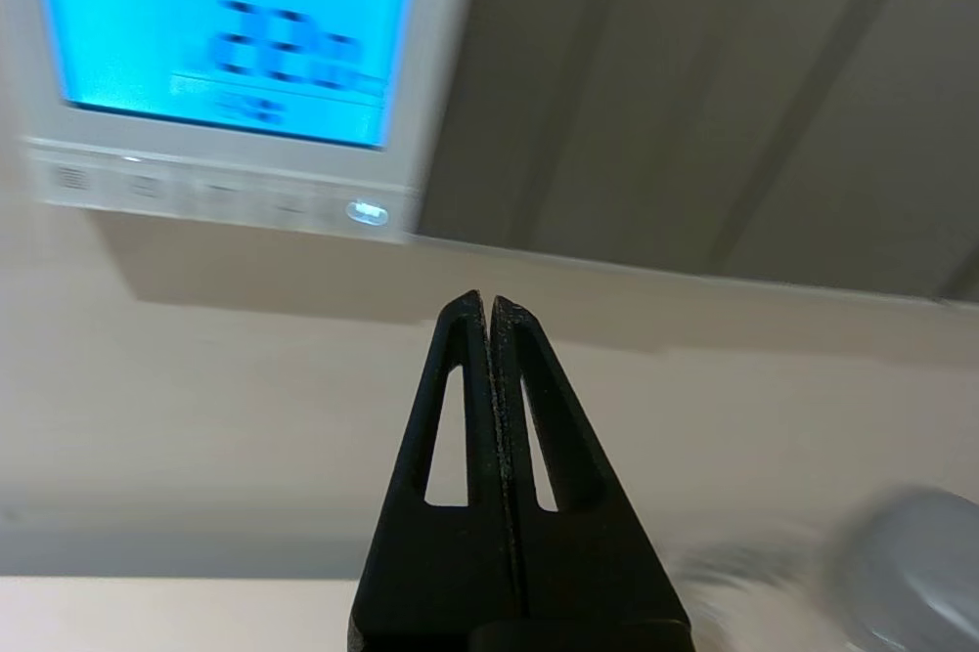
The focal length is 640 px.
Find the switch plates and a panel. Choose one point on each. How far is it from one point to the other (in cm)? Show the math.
Switch plates: pixel (367, 212), depth ≈ 15.4 cm
Panel: pixel (434, 93), depth ≈ 13.5 cm
Offset in the image plane ≈ 2.7 cm
Depth offset = 15.4 − 13.5 = 1.9 cm
Total distance = √(offset in the image plane² + depth offset²) = √(2.7² + 1.9²) = 3.3 cm
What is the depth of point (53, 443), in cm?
23.1
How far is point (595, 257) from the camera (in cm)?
17.0
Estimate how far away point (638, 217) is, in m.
0.163
